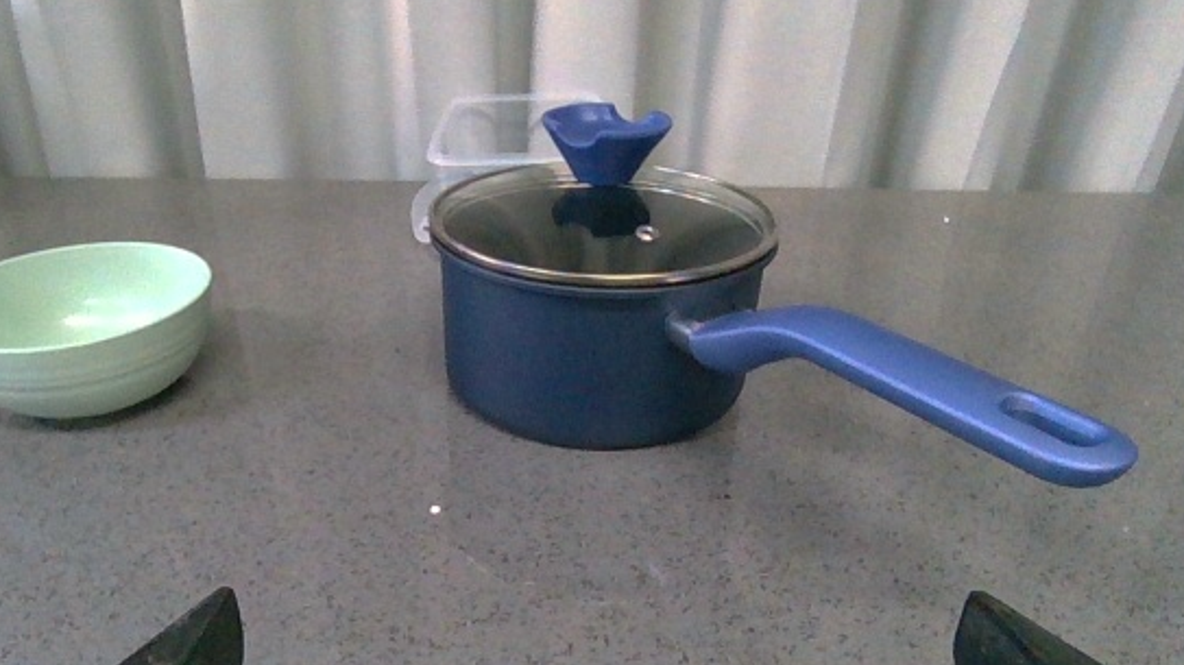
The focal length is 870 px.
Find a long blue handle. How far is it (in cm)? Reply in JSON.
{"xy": [903, 387], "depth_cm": 27.8}
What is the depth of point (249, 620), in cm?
31.9
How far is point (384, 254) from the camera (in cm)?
64.7
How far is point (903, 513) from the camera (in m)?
0.374
